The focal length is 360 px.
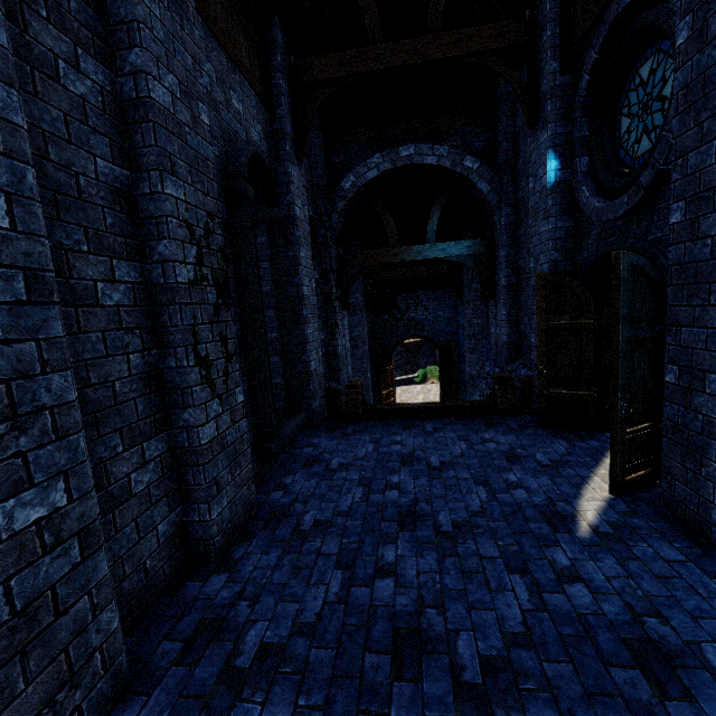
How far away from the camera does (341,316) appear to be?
10.7 meters

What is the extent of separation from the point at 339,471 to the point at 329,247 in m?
6.38

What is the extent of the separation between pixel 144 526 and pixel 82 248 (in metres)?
2.21

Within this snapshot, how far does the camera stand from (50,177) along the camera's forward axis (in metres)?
2.34

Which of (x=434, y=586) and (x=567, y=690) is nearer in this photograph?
(x=567, y=690)

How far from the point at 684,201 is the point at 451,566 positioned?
3817mm

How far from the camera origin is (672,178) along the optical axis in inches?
129

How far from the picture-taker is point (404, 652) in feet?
7.87

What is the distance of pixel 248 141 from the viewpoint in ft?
18.0

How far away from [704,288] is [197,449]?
463 centimetres

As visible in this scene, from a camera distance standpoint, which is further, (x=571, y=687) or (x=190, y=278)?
(x=190, y=278)

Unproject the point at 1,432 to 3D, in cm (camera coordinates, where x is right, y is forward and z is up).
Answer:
(-171, 171, -36)

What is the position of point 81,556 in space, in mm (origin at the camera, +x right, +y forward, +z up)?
(-1604, 2074, -1151)

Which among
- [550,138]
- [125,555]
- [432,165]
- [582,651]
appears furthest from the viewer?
[432,165]

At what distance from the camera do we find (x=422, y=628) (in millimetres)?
2568

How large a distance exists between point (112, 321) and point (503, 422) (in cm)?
624

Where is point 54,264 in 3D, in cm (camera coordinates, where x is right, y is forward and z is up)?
(-197, 232, 61)

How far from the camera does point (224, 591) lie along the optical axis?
3072 mm

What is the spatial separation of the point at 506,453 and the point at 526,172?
6.24 m

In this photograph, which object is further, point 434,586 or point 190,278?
point 190,278

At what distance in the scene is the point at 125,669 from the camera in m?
2.33

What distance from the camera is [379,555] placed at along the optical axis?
11.0 ft

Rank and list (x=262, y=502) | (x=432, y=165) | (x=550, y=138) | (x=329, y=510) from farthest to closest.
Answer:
(x=432, y=165)
(x=550, y=138)
(x=262, y=502)
(x=329, y=510)
